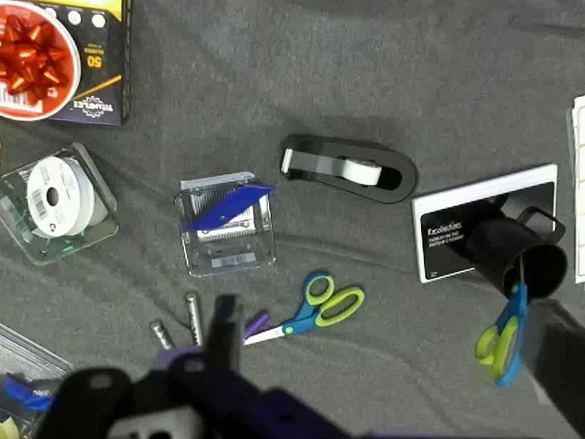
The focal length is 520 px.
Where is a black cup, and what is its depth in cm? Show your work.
Location: (502, 240)
Edges: (491, 218), (559, 286)
Span in the image = sqrt((559 - 491)**2 + (286 - 218)**2) = 96 px
True span ~ 11.8 cm
Depth = focal length * true span / span in the image = 520 * 11.8 / 96 = 63.9 cm
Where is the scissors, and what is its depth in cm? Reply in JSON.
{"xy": [324, 301], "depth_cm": 73.4}
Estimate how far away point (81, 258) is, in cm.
65.4
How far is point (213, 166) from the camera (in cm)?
63.5
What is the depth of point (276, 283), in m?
0.714
